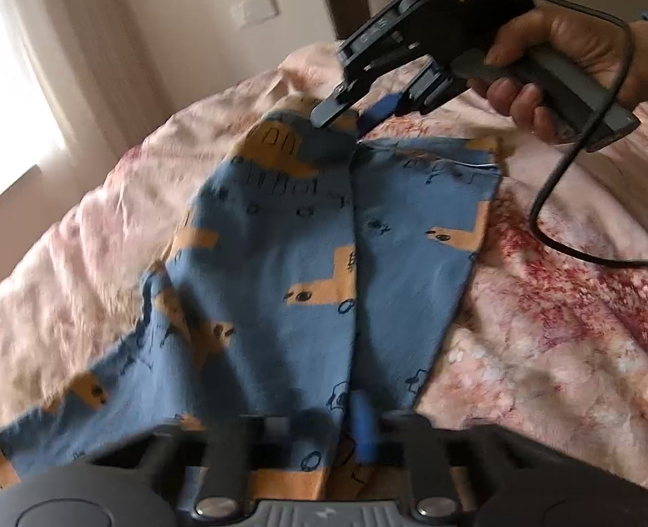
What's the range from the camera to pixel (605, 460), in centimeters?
That's 11.0 centimeters.
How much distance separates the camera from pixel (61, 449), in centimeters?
It's 16.0 centimeters away.
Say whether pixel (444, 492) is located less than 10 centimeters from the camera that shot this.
Yes
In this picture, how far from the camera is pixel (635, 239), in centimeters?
Around 18.4 centimeters.
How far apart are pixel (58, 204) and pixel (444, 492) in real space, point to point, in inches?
Estimated: 65.6 inches.
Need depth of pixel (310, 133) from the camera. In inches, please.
10.0 inches, roughly.
